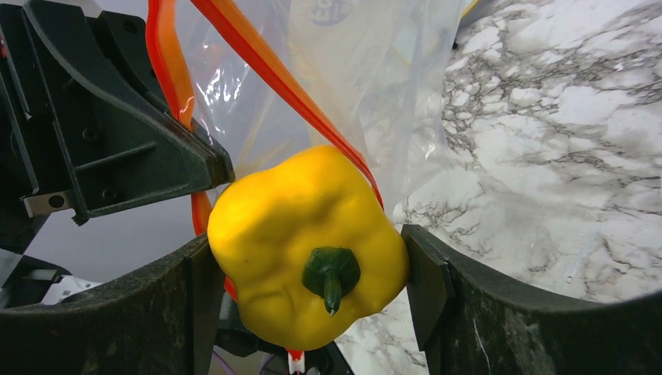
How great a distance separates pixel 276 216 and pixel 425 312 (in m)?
0.059

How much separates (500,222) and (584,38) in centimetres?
20.7

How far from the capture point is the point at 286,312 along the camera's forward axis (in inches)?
4.48

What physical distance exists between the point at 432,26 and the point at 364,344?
45.4 centimetres

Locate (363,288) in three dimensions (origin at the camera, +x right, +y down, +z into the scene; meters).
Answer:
(0.010, 0.034, 0.117)

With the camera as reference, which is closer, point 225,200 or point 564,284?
point 225,200

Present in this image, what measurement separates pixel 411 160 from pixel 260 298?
0.392 meters

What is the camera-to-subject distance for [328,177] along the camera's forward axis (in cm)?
11.4

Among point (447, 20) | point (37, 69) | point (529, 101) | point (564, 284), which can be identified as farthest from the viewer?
point (447, 20)

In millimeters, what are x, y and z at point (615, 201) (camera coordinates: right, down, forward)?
(216, 9, 255)

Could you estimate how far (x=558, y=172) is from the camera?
0.988 feet

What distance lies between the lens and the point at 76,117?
6.21 inches

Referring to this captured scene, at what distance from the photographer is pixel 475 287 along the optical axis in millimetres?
78

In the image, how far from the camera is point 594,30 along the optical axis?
0.335 metres

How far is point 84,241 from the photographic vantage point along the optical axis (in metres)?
0.609

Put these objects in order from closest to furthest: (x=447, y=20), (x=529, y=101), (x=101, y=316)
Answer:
1. (x=101, y=316)
2. (x=529, y=101)
3. (x=447, y=20)

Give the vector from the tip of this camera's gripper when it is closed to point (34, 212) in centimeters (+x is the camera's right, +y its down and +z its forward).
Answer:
(-13.0, -0.8, 0.4)

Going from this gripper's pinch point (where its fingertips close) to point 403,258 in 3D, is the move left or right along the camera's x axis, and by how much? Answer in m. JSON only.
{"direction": "right", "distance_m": 0.032}

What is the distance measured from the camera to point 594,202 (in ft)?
0.876

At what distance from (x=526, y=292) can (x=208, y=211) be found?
0.398 ft

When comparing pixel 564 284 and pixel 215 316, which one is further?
pixel 564 284

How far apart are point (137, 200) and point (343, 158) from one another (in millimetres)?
98

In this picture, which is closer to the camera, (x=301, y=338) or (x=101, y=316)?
(x=101, y=316)

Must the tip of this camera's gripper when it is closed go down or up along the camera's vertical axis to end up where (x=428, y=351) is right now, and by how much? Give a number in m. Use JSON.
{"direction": "down", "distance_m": 0.034}

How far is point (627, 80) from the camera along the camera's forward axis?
0.288 meters

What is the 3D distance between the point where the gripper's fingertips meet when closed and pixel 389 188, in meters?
0.339

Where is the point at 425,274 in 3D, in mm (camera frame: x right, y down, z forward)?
(30, 28, 112)
